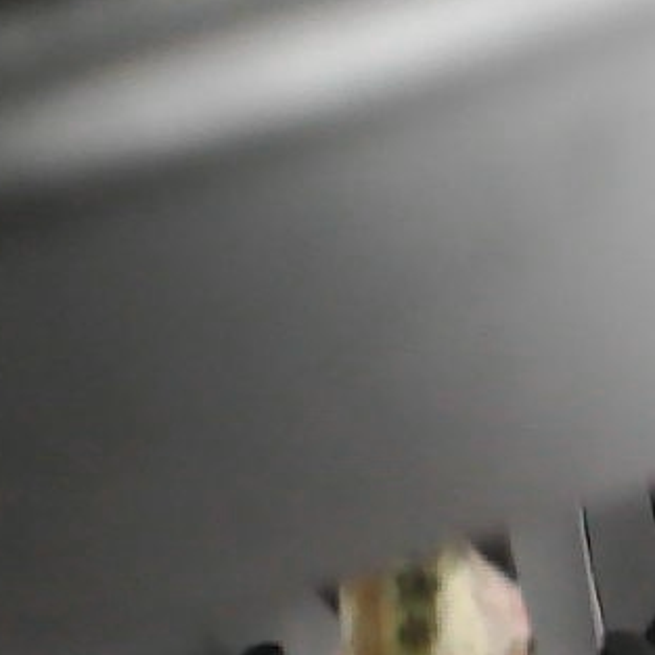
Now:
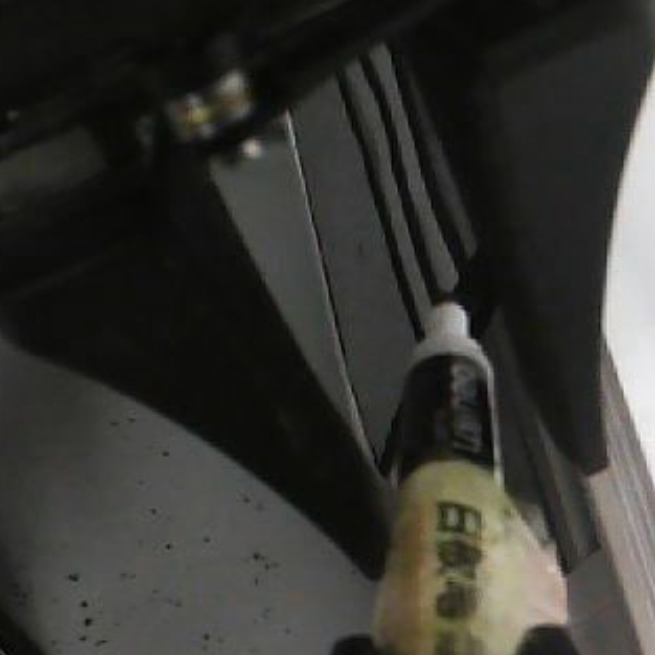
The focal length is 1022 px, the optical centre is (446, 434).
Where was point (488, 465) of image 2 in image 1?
moved
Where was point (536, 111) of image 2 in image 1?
out of view
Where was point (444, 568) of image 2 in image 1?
moved
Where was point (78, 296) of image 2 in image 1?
moved
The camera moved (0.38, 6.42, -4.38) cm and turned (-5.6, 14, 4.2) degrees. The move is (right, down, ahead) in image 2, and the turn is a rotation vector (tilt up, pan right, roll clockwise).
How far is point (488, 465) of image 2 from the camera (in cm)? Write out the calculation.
In image 1: it moved, so can't triangulate
Depth by eye ~ 14.1 cm
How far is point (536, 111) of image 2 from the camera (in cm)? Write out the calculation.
In image 1: out of view, so can't triangulate
Depth by eye ~ 10.9 cm
